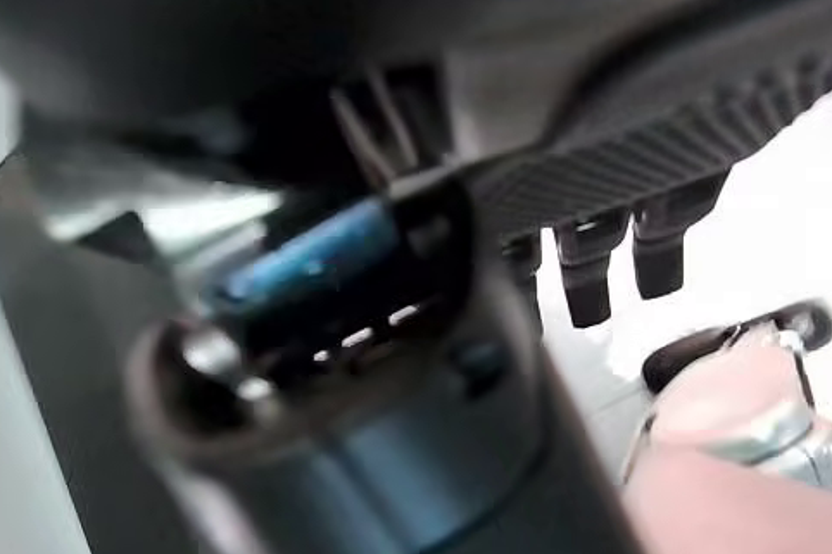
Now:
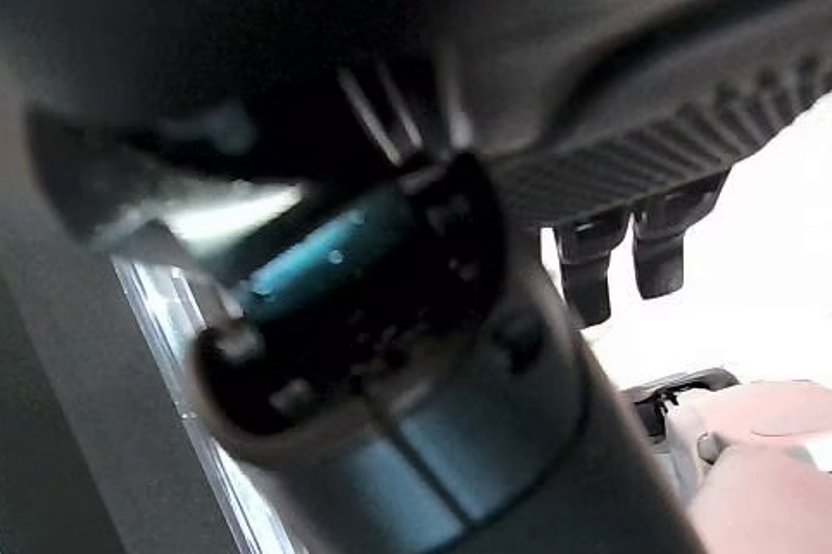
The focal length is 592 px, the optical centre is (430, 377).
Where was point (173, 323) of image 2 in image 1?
hidden
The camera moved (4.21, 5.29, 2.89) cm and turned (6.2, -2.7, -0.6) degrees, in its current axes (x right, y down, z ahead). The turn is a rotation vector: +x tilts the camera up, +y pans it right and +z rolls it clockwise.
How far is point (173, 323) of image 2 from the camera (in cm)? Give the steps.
Same point in image 1: hidden, so can't triangulate
Depth by eye ≈ 60.9 cm
